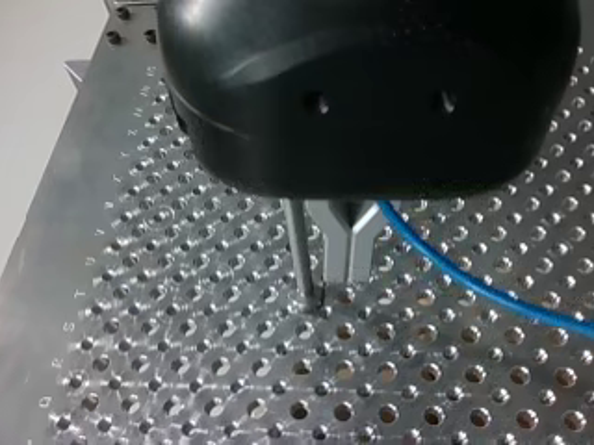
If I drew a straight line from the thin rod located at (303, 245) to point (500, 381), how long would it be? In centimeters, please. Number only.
11.0

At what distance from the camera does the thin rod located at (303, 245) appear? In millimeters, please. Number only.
250

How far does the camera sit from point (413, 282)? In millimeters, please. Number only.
289

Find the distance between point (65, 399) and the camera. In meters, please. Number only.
0.272

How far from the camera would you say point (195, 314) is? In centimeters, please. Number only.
29.2

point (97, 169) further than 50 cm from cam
nope

